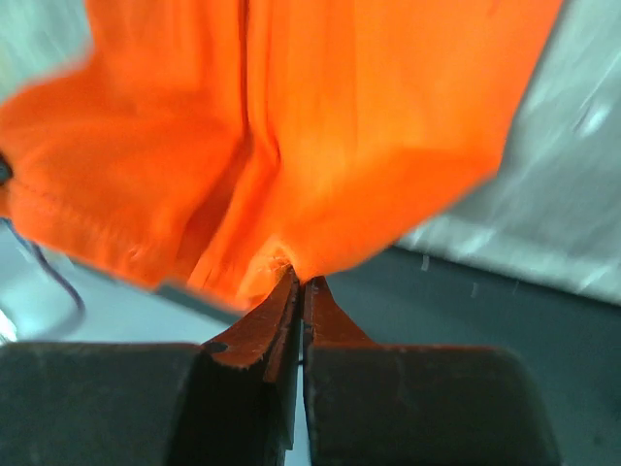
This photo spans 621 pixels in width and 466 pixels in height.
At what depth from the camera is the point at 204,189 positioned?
0.19 m

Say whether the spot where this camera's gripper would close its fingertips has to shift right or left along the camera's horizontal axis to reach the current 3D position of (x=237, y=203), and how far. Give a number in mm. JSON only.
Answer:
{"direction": "left", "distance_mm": 36}

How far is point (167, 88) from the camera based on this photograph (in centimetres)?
19.2

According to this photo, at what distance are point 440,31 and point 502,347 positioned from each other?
15.5cm

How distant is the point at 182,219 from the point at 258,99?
0.07 m

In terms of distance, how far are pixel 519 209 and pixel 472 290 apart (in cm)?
5.0

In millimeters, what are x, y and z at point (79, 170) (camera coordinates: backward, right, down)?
(-162, -102, -26)

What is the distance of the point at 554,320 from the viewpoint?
0.18 meters

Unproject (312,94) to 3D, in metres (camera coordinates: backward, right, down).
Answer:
(-0.171, -0.002, -0.061)

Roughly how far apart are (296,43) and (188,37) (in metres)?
0.06

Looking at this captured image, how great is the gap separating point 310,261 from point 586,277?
121 mm

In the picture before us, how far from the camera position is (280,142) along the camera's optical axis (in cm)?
19.1

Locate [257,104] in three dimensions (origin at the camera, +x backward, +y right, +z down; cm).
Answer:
(-18.3, -2.9, -6.1)

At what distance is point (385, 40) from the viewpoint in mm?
148

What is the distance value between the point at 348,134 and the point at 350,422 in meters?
0.16

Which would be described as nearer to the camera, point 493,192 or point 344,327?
point 344,327

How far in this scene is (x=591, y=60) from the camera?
0.414ft

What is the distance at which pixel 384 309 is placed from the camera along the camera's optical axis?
0.22m

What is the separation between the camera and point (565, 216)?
6.10 inches

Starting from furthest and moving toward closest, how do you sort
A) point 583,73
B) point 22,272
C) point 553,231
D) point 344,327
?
1. point 22,272
2. point 553,231
3. point 583,73
4. point 344,327

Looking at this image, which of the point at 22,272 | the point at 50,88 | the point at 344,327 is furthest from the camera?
the point at 22,272

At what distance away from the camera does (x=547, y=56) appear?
13.1cm

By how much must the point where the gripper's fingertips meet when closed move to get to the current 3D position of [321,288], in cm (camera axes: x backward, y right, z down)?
(2.9, 0.6, 0.0)

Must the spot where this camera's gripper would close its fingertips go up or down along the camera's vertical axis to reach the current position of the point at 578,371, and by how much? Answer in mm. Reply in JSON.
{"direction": "down", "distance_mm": 50}

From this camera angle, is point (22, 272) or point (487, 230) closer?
point (487, 230)

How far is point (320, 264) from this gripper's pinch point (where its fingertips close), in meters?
0.01

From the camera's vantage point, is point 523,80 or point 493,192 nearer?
point 523,80
